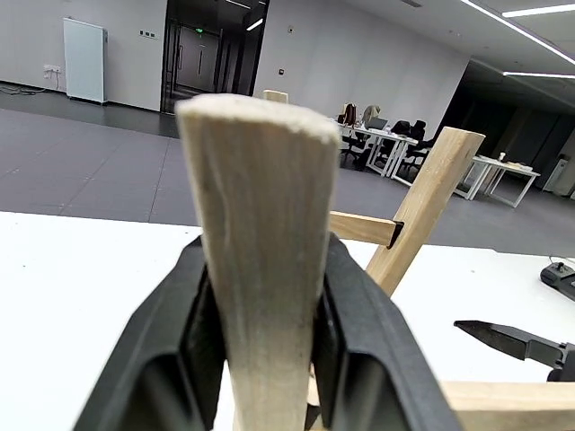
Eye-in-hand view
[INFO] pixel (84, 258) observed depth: 36.1 cm
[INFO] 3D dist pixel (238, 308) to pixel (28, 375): 28.2 cm
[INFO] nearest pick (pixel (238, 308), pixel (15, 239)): pixel (238, 308)
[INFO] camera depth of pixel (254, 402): 8.0 cm
